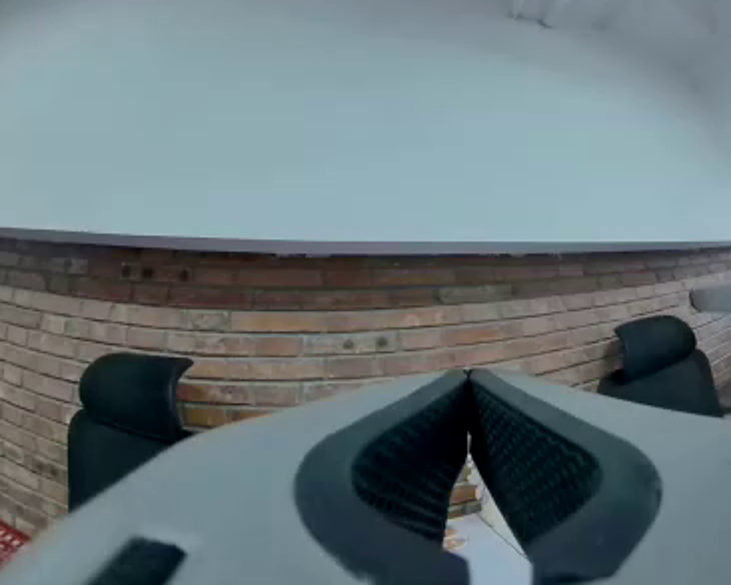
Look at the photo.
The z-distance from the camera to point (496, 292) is 33in.
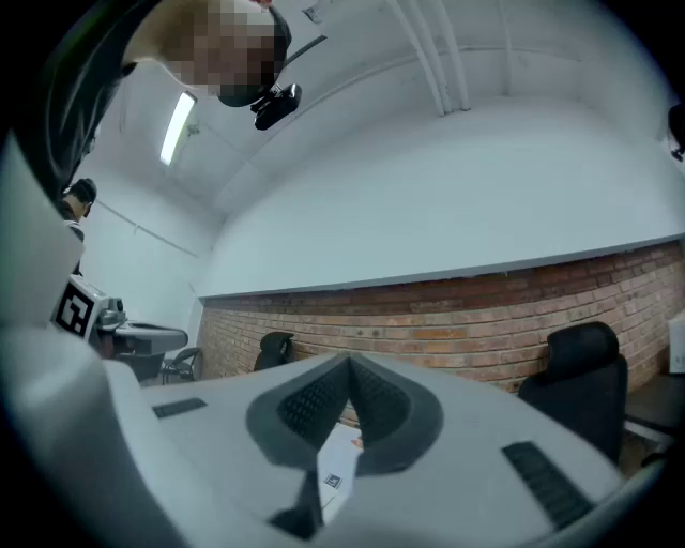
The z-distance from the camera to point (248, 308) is 54in.
